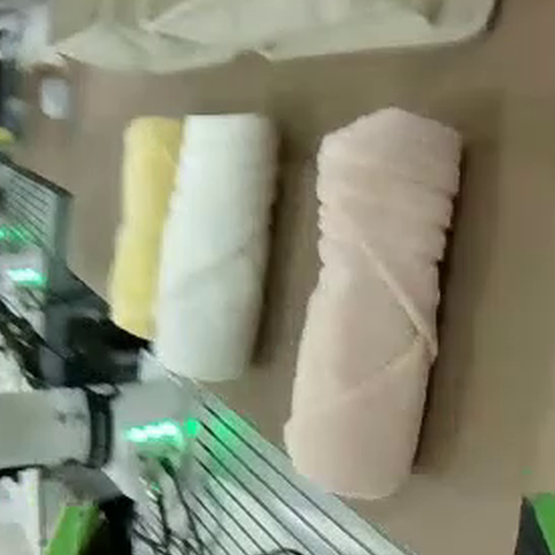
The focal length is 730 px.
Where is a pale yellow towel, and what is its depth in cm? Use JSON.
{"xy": [152, 140], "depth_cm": 65.6}
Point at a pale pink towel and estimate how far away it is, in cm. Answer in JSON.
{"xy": [390, 170], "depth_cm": 37.8}
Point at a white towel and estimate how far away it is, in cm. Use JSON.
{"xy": [218, 212], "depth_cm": 54.7}
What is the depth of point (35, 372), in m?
2.075
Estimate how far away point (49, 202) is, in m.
2.010
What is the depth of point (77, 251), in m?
1.096
